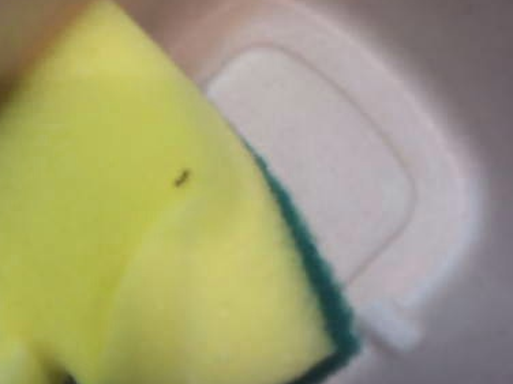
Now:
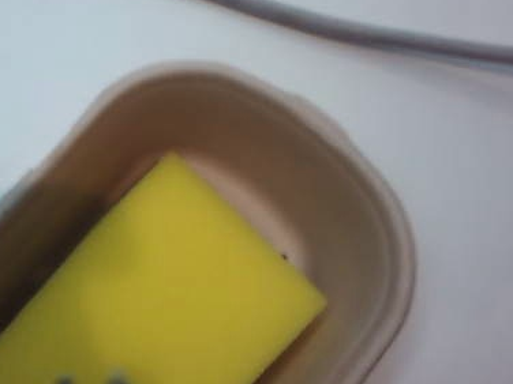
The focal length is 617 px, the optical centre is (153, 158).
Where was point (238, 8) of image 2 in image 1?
out of view
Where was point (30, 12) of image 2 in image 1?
out of view
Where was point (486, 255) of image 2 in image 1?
out of view
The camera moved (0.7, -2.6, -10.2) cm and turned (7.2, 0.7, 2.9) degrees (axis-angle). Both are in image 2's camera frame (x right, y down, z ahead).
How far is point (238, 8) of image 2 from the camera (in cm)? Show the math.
Same point in image 1: out of view, so can't triangulate
Estimated depth ≈ 25.0 cm
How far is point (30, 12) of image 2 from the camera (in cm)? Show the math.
Same point in image 1: out of view, so can't triangulate
Estimated depth ≈ 24.6 cm
